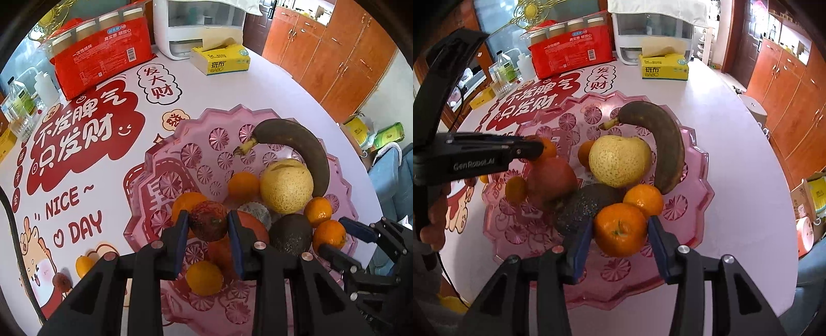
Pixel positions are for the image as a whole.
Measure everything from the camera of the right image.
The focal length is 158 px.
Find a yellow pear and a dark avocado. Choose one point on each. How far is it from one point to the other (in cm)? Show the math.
Yellow pear: at (616, 160), depth ≈ 15.1 cm
Dark avocado: at (588, 207), depth ≈ 14.7 cm
Offset across the image ≈ 5.2 cm
Depth offset = 15.1 - 14.7 = 0.4 cm
Distance = sqrt(offset across the image^2 + depth offset^2) = sqrt(5.2^2 + 0.4^2) = 5.2 cm
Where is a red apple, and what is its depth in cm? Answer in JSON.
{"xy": [552, 178], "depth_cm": 16.0}
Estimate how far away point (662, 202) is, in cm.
14.6
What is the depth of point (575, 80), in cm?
40.8
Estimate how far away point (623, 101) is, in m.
0.22
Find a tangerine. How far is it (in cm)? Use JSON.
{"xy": [619, 228], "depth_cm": 10.7}
